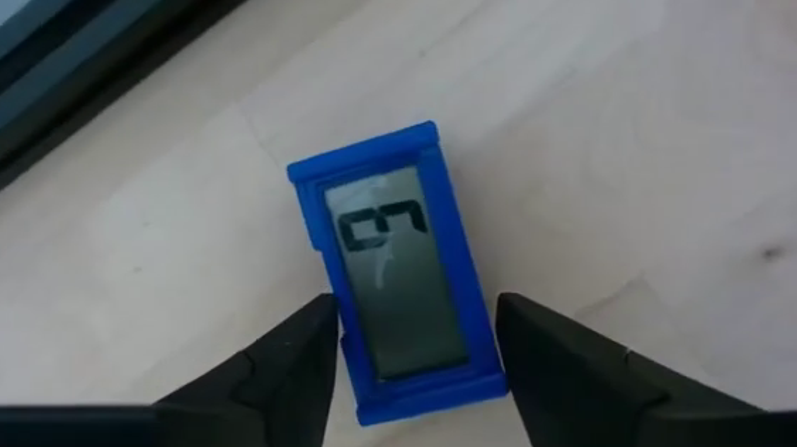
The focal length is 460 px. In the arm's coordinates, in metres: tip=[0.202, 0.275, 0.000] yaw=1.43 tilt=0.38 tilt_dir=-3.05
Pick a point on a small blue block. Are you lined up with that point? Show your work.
Small blue block: at (398, 273)
Spot straight below the gripper: (415, 308)
Gap right in the picture ≈ -0.003 m
Gap up in the picture ≈ 0.009 m
Picture right, in the arm's axes = (cos(yaw), sin(yaw)) = (cos(1.43), sin(1.43)) = (0.140, 0.990)
Picture up, in the arm's axes = (-sin(yaw), cos(yaw)) = (-0.990, 0.140)
Move = gap right × picture right + gap up × picture up = -0.003 × (0.140, 0.990) + 0.009 × (-0.990, 0.140) = (-0.009, -0.002) m
Goal = tip + move = (0.202, 0.275) + (-0.009, -0.002) = (0.193, 0.273) m
Distance to move = √((-0.009)² + (-0.002)²) = 0.009 m
Lined up (within 0.02 m)? 0.009 < 0.02, so yes
